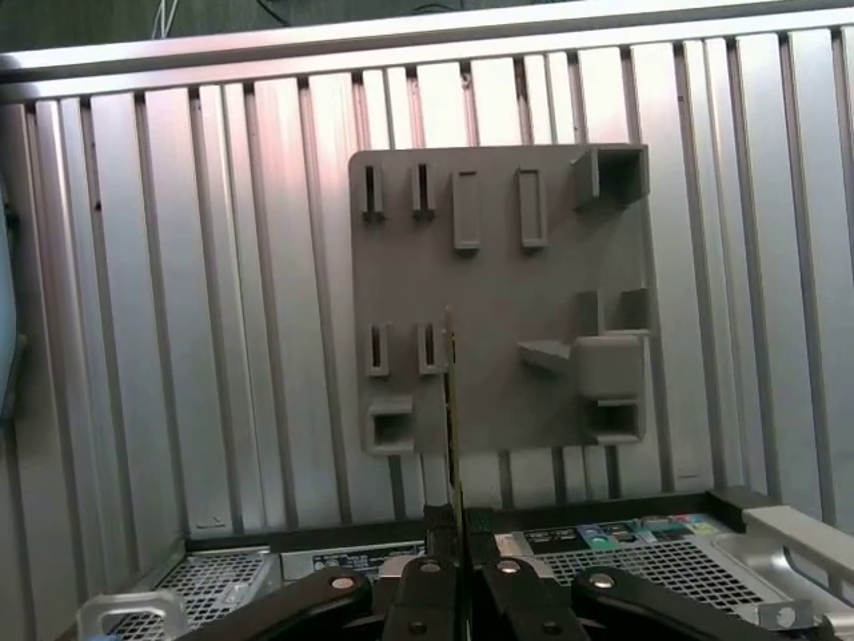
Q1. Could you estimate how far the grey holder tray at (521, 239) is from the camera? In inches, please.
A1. 14.6

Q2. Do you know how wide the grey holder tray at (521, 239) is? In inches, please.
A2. 7.8

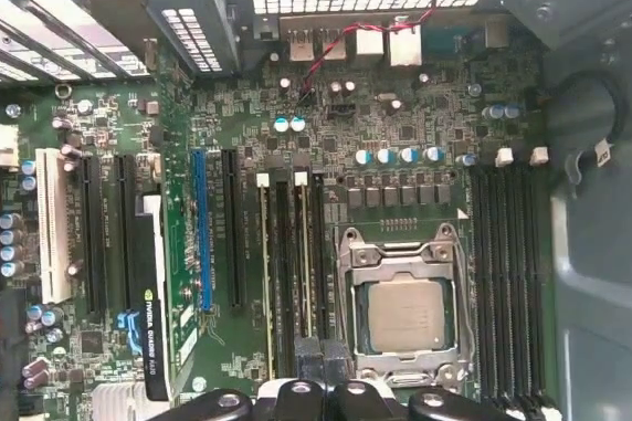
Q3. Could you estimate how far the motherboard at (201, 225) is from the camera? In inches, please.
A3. 9.7

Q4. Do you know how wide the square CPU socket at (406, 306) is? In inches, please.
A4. 1.7

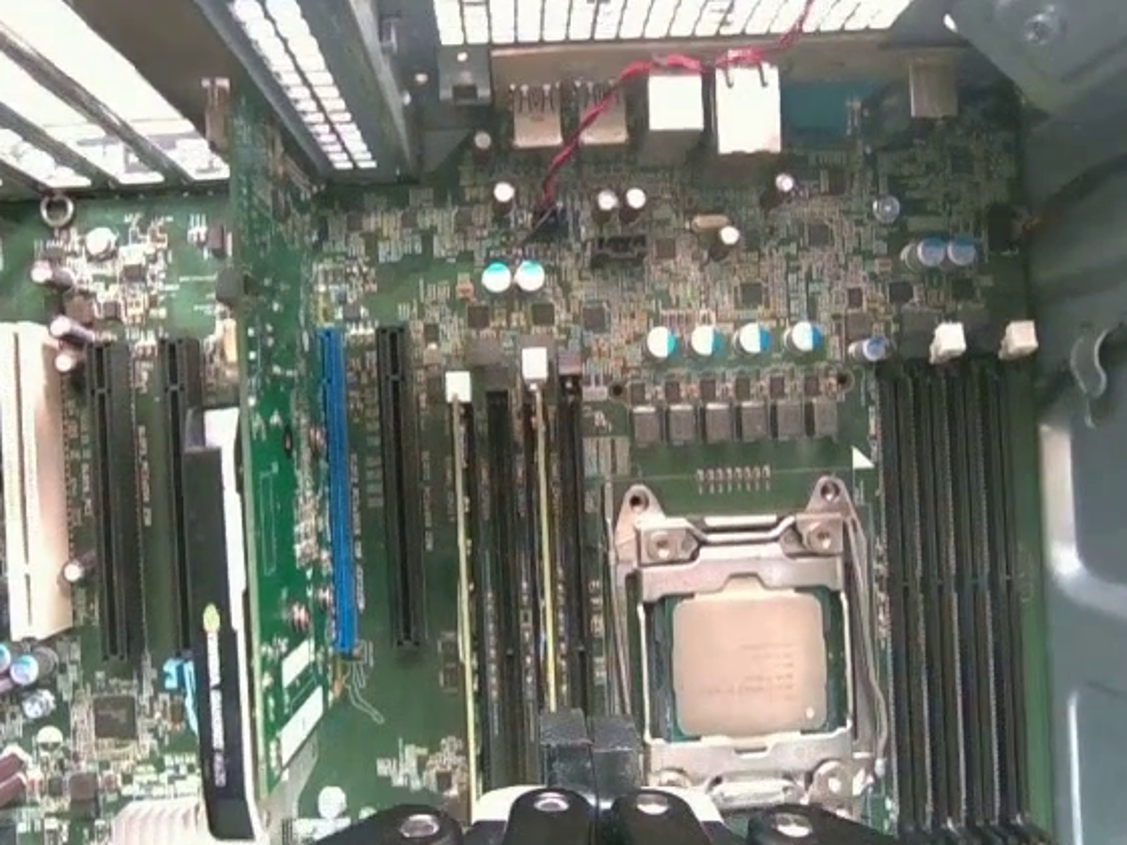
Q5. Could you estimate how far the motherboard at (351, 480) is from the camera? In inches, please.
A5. 9.1

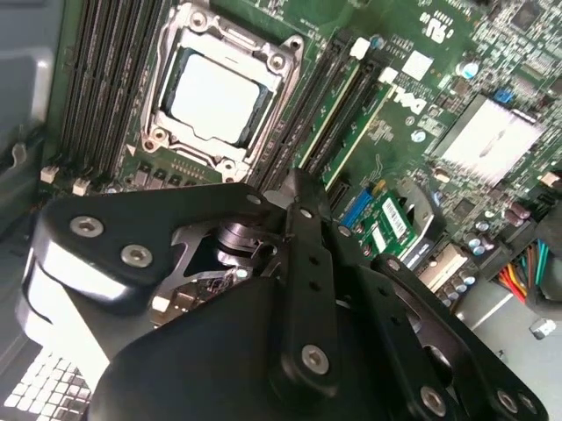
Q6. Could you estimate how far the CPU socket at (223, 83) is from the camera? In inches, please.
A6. 7.7

